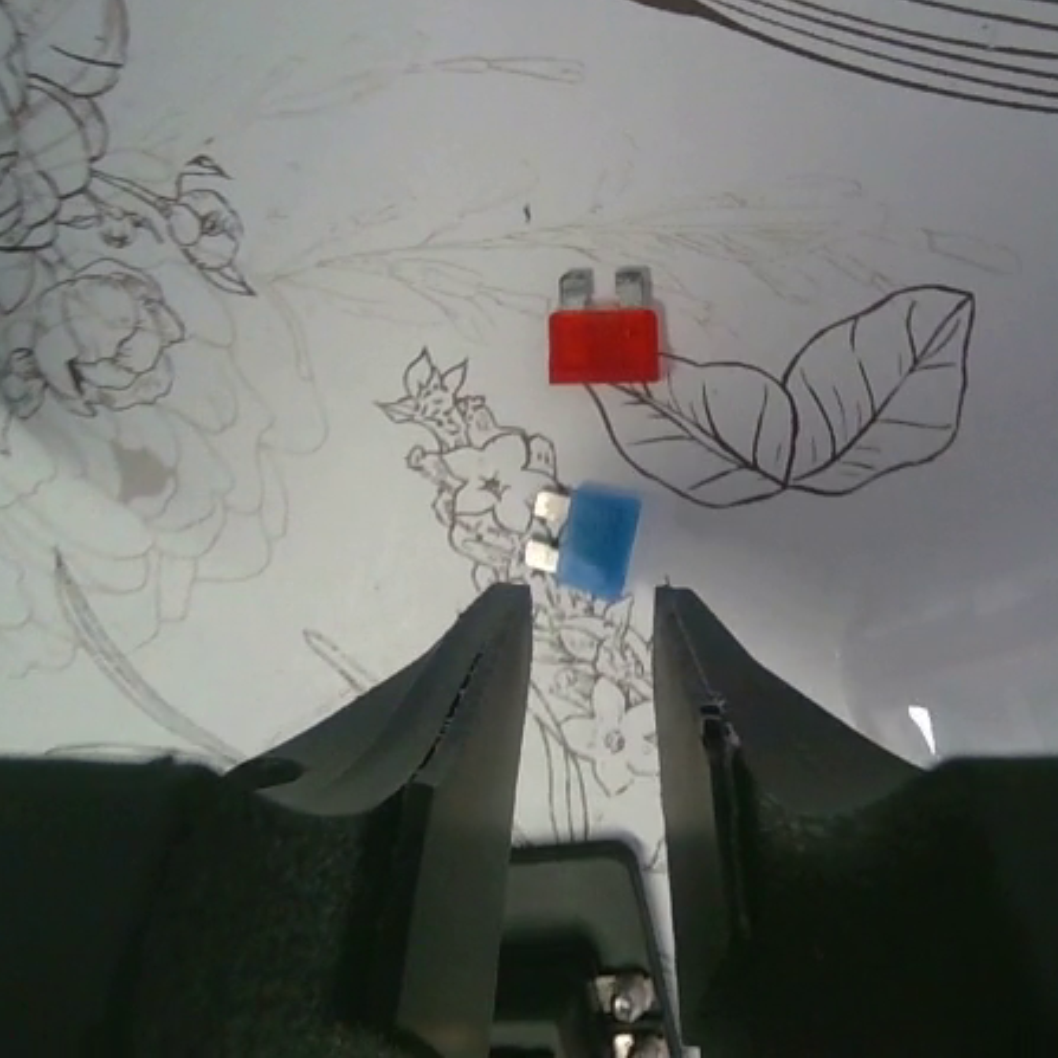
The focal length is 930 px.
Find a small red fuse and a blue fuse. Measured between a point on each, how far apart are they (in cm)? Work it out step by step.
Small red fuse: at (600, 342), depth ≈ 15.8 cm
Blue fuse: at (592, 519), depth ≈ 16.9 cm
Difference in the image plane ≈ 3.0 cm
Depth difference = 16.9 - 15.8 = 1.1 cm
Straight-line distance = √(difference in the image plane² + depth difference²) = √(3.0² + 1.1²) = 3.2 cm
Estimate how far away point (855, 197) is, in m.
0.15
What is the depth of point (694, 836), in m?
0.09
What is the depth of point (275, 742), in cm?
19.1
